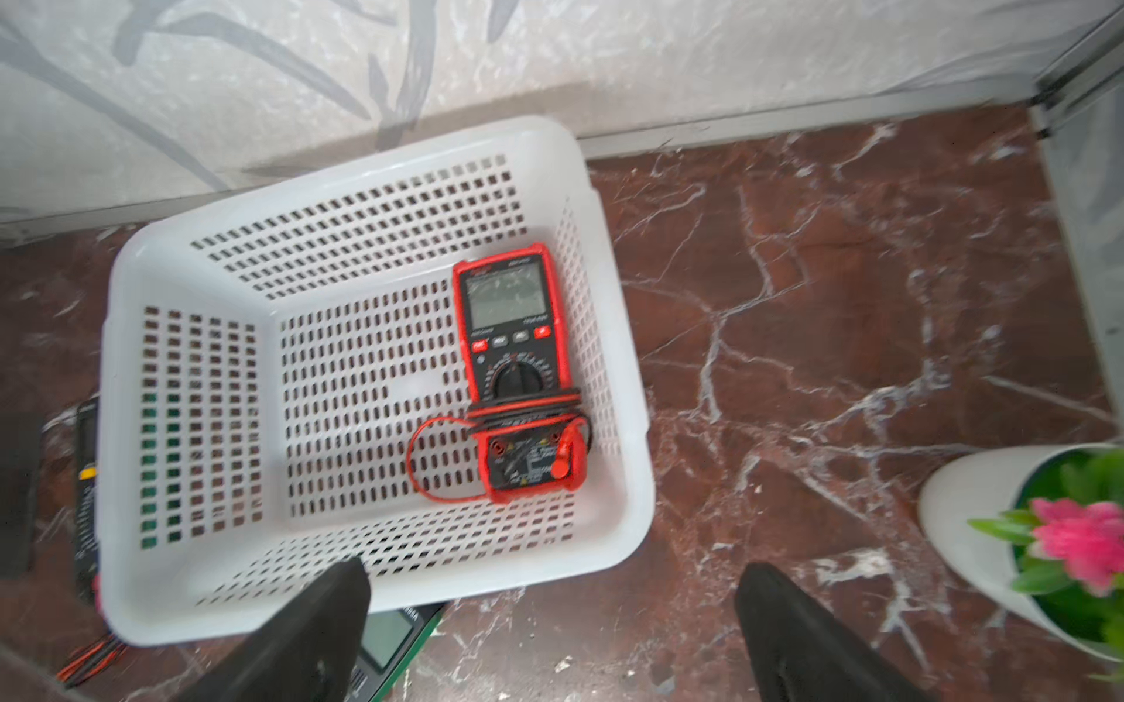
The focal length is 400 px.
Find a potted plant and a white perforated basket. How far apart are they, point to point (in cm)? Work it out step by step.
Potted plant: at (1013, 505), depth ≈ 20.7 cm
White perforated basket: at (283, 352), depth ≈ 37.1 cm
Offset across the image ≈ 49.9 cm
Depth offset = 37.1 − 20.7 = 16.4 cm
Straight-line distance = √(offset across the image² + depth offset²) = √(49.9² + 16.4²) = 52.5 cm
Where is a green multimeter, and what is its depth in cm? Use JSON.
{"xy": [396, 632], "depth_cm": 29.6}
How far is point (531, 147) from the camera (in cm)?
26.6
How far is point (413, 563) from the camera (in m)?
0.242
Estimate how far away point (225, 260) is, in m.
0.320
